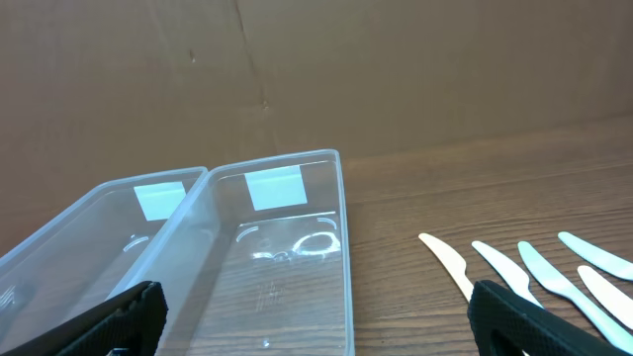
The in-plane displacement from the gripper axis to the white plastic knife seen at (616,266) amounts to 11 inches to the right and 5 inches down.
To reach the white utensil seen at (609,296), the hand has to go right.
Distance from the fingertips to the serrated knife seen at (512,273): 12 inches.
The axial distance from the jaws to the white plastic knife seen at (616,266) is 7 inches.
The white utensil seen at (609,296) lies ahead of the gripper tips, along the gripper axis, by 6 inches.
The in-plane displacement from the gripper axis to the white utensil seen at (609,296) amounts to 10 inches to the right and 6 inches down.
